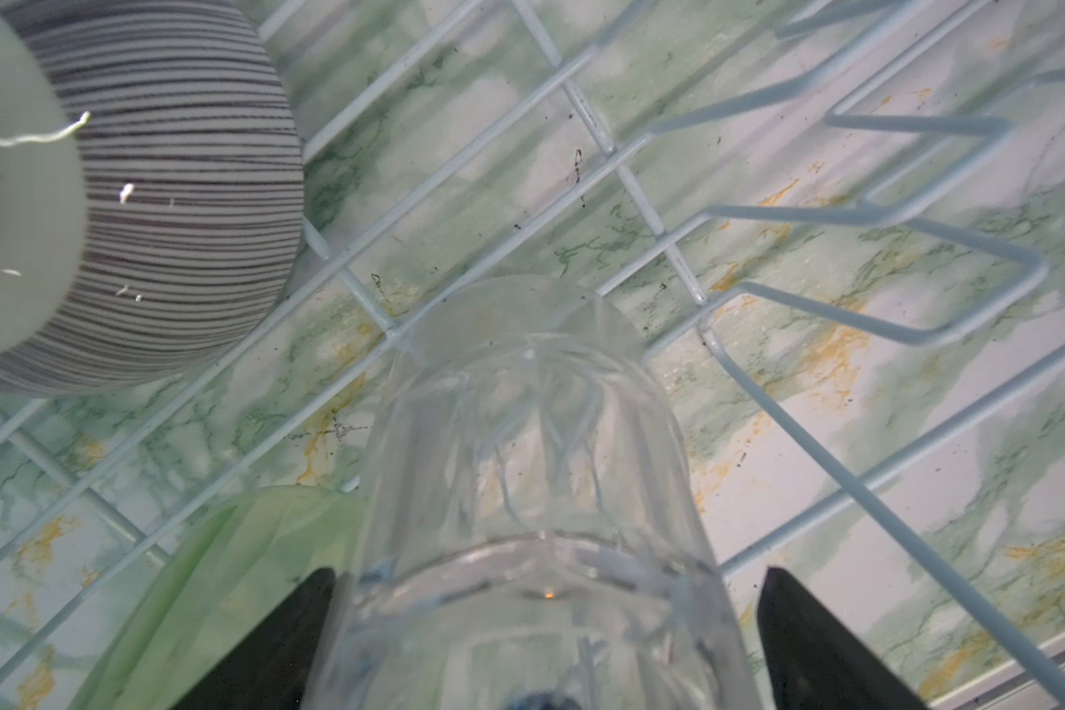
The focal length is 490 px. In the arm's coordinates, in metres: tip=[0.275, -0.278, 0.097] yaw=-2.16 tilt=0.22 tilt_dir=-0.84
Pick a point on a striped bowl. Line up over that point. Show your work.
Striped bowl: pixel (39, 154)
Where the gripper would land: (527, 397)
Gap right in the picture ≈ -0.086 m
Gap up in the picture ≈ 0.076 m
Picture right, in the arm's axes = (cos(yaw), sin(yaw)) = (cos(-2.16), sin(-2.16)) = (-0.556, -0.831)
Picture up, in the arm's axes = (-sin(yaw), cos(yaw)) = (0.831, -0.556)
Move = gap right * picture right + gap up * picture up = -0.086 * (-0.556, -0.831) + 0.076 * (0.831, -0.556) = (0.111, 0.029) m
New position = tip + move = (0.275, -0.278) + (0.111, 0.029) = (0.386, -0.249) m
Distance to move = sqrt(0.111^2 + 0.029^2) = 0.115 m
Lined up to begin with (within 0.02 m)? 0.115 >= 0.02, so no
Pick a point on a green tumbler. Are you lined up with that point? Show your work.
Green tumbler: pixel (207, 589)
Where the gripper would land: (527, 397)
Gap right in the picture ≈ -0.082 m
Gap up in the picture ≈ -0.020 m
Picture right, in the arm's axes = (cos(yaw), sin(yaw)) = (cos(-2.16), sin(-2.16)) = (-0.556, -0.831)
Picture up, in the arm's axes = (-sin(yaw), cos(yaw)) = (0.831, -0.556)
Move = gap right * picture right + gap up * picture up = -0.082 * (-0.556, -0.831) + (-0.020) * (0.831, -0.556) = (0.029, 0.079) m
New position = tip + move = (0.275, -0.278) + (0.029, 0.079) = (0.304, -0.199) m
Distance to move = sqrt(0.029^2 + 0.079^2) = 0.084 m
Lined up (within 0.02 m)? 0.084 >= 0.02, so no
